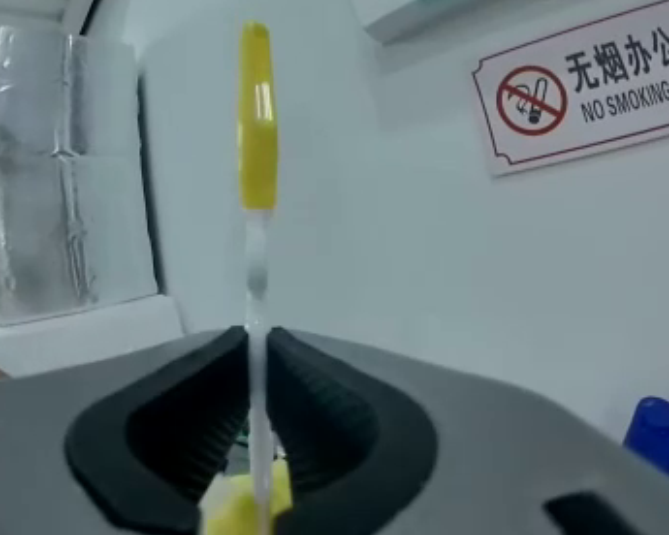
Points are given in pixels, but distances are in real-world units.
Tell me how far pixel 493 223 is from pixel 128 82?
813 mm

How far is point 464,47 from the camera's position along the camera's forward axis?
0.799 feet

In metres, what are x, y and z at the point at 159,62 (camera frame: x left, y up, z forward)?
(0.408, 0.482, 0.499)

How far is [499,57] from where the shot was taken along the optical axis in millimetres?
231

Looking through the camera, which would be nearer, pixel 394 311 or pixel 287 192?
pixel 394 311

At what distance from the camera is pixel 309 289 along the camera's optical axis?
0.414m

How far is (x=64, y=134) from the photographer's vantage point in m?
0.405

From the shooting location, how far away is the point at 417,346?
35.0 cm

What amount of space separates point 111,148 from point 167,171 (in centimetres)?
15.6

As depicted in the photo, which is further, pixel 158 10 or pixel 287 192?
pixel 158 10

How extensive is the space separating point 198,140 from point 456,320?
504 mm

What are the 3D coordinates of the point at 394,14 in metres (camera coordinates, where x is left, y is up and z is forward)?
(-0.077, 0.246, 0.230)

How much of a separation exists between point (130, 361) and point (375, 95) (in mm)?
341

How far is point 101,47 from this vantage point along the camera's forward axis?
0.431 metres

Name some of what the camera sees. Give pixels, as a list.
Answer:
- brush handle (254, 282)

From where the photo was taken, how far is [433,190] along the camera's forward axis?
0.998ft

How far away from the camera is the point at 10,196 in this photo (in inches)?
13.22

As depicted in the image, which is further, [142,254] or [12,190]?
[142,254]
